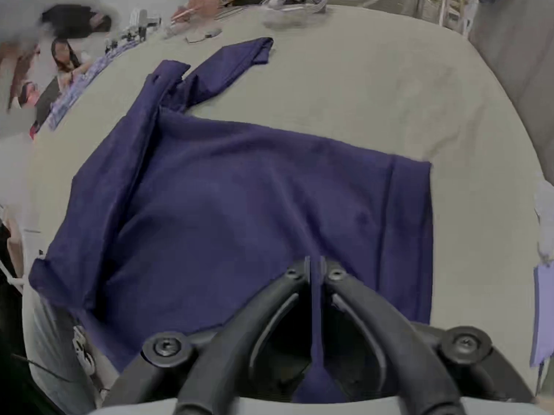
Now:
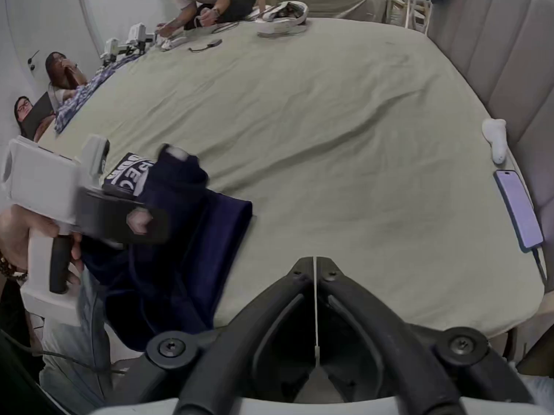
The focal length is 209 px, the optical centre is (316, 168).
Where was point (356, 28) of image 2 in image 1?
[384, 22]
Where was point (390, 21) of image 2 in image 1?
[421, 15]
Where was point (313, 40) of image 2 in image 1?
[332, 34]
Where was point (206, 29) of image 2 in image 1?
[211, 14]
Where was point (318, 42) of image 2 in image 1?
[338, 39]
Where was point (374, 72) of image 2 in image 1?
[410, 93]
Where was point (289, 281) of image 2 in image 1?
on the gripper
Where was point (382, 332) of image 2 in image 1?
on the gripper
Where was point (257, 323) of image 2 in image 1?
on the gripper
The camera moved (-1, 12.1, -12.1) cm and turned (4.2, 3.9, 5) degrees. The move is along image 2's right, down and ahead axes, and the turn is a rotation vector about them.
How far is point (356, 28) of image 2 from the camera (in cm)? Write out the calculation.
Match in image 1: (384, 22)
Lens distortion: too large to triangulate
Depth: about 75.8 cm
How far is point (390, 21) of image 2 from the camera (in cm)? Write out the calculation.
Match in image 1: (421, 15)
Lens distortion: too large to triangulate
Depth: about 170.4 cm
